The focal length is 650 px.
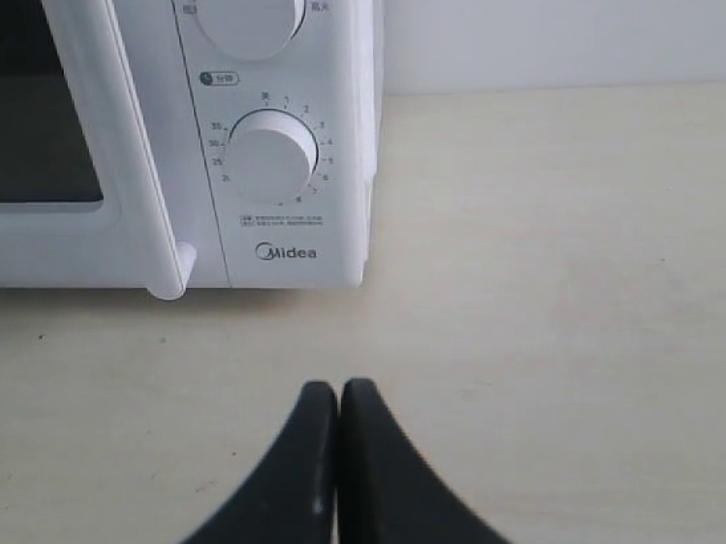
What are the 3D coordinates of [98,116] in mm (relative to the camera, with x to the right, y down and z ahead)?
(-120, -71, 293)

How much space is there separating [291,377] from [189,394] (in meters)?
0.056

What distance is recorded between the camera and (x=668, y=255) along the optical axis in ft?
1.433

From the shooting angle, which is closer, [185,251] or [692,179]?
[185,251]

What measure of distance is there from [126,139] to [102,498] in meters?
0.168

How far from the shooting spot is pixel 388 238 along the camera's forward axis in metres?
0.468

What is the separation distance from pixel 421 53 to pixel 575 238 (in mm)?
282

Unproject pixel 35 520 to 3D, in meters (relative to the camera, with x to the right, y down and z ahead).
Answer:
(-0.151, 0.114, 0.302)

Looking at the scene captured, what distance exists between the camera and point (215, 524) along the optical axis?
73 millimetres

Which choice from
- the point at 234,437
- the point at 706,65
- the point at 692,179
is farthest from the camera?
the point at 706,65

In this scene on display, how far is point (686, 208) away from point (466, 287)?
183mm

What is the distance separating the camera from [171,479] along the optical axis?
12.47 inches

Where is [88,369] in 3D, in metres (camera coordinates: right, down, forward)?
(-0.159, 0.056, 0.378)

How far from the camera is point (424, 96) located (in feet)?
2.196

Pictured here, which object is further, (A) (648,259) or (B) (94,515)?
(A) (648,259)

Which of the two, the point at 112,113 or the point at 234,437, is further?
the point at 234,437

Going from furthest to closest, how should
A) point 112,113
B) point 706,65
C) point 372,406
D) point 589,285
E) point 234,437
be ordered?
point 706,65, point 589,285, point 234,437, point 112,113, point 372,406

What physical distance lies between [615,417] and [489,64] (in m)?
0.418

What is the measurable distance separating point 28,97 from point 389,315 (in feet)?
0.760

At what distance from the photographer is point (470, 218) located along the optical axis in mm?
484

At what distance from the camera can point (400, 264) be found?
1.454 feet

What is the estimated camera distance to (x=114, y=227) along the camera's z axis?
359 millimetres

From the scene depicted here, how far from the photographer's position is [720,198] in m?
0.486
